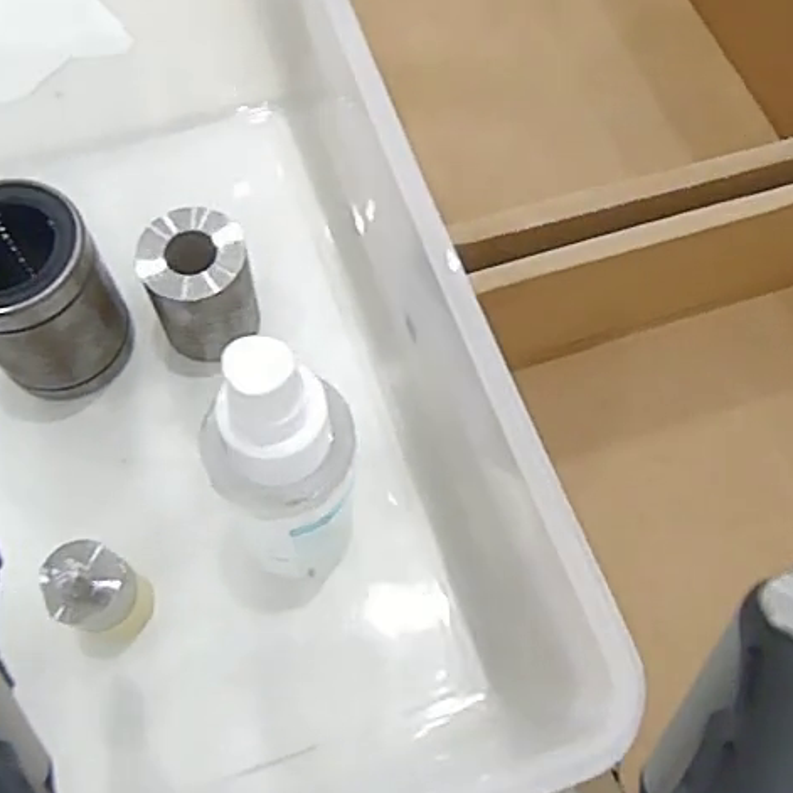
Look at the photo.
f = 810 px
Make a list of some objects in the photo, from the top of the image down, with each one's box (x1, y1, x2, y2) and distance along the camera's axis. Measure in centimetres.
1. silver metal cylinder: [135, 205, 261, 362]; 28.9 cm
2. clear spray bottle: [200, 335, 357, 579]; 19.1 cm

